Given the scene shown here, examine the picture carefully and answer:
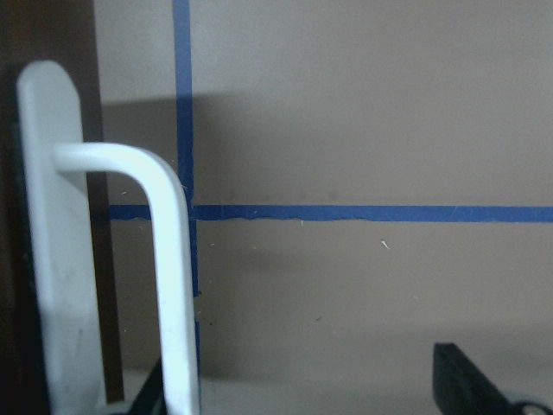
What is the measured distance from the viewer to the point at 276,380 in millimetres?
259

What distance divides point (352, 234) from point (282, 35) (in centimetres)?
12.6

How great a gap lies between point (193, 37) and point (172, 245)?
0.180 metres

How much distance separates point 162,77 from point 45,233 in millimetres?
161

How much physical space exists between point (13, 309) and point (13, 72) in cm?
6.5

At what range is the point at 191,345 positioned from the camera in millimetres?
109

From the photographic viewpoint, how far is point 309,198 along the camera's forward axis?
0.247m

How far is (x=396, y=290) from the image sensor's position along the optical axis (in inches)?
9.80

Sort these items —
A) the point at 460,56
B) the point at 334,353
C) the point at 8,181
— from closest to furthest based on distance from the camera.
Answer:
the point at 8,181 < the point at 460,56 < the point at 334,353

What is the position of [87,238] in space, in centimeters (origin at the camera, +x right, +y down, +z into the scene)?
(-5.9, 0.9, 12.4)

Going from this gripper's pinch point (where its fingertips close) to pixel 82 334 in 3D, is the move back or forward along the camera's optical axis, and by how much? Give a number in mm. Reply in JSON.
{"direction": "back", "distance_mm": 38}

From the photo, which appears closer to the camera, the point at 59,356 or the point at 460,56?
the point at 59,356

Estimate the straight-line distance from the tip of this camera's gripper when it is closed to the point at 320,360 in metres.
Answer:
0.105

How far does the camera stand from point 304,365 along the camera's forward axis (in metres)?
0.257

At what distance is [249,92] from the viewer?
243mm

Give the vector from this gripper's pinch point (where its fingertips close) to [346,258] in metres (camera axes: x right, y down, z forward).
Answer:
(0.031, -0.027, 0.089)

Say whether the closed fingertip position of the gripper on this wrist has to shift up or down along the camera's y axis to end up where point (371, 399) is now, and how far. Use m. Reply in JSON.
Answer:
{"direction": "down", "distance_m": 0.064}

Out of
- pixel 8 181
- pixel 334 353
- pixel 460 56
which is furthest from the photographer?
pixel 334 353

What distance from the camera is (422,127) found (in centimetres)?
23.8

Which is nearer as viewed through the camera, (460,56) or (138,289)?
(460,56)

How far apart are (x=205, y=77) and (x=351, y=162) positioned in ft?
0.336

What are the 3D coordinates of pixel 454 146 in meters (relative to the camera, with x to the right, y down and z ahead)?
(0.105, -0.037, 0.238)

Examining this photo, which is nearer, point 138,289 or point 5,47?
point 5,47

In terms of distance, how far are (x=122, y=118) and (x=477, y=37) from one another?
21.7 cm

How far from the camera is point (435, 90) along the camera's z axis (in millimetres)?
236

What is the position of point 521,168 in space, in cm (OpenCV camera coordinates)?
(14.4, -2.4, 23.7)

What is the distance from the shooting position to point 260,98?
0.243m
